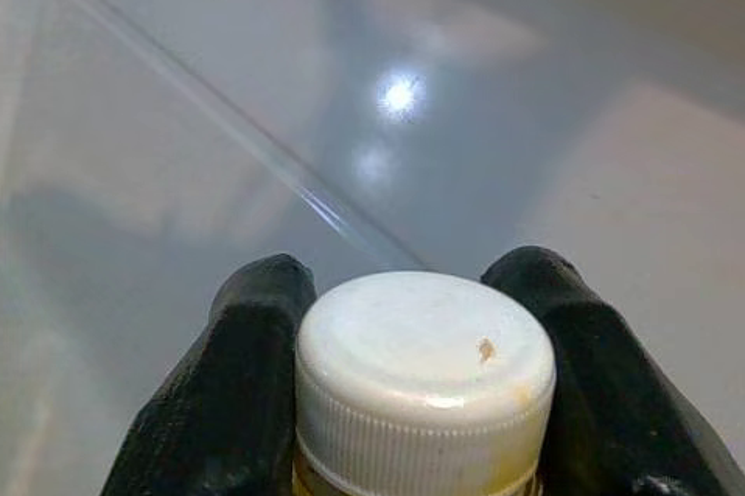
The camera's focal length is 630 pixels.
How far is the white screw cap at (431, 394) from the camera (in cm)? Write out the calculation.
Physical size ≈ 2.6 cm
Edge pixels: (297, 394), (551, 394)
Size in pixels = 551 - 297 = 254 px
Distance = focal length · physical size / size in pixels = 630 · 2.6 / 254 = 6.4 cm
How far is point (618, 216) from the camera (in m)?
0.16
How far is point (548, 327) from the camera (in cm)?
7.2
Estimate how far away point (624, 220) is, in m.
0.16
